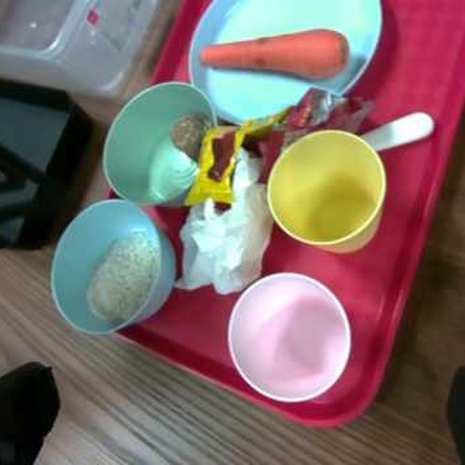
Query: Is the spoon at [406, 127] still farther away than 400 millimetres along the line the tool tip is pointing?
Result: no
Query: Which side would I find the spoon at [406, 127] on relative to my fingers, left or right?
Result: right
